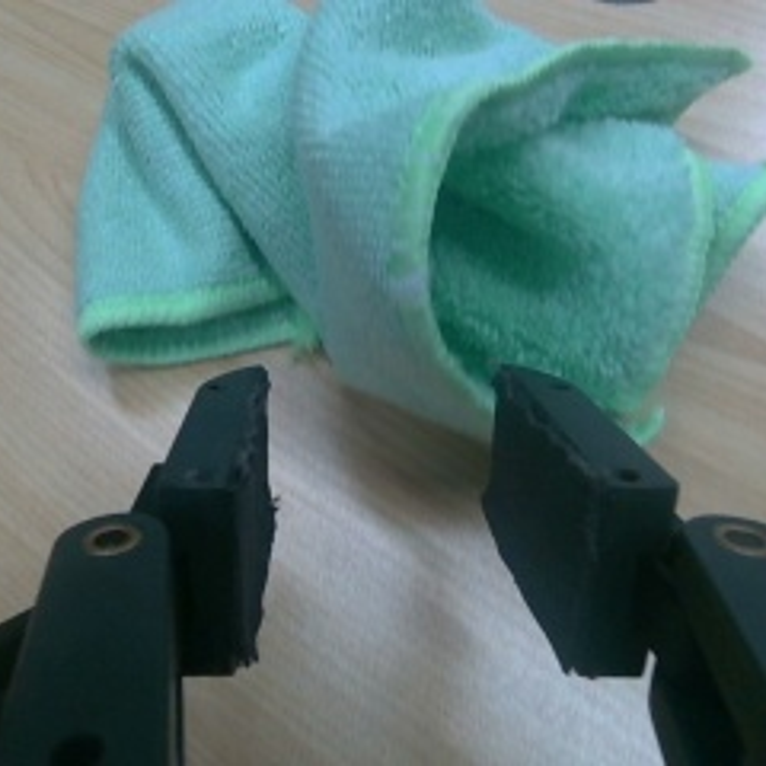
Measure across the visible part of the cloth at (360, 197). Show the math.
True size ~ 15.2 cm
Endpoints: (92, 147), (726, 266)
Apparent size = sqrt((726 - 92)**2 + (266 - 147)**2) = 645 px
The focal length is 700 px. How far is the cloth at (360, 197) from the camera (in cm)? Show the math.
Distance = focal length * true size / apparent size = 700 * 15.2 / 645 = 16.5 cm
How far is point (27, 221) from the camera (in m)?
0.192
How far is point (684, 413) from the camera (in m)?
0.161
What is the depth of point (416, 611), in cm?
14.1
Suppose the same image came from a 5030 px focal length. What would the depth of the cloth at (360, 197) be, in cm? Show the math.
Distance = focal length * true size / apparent size = 5030 * 15.2 / 645 = 118.5 cm
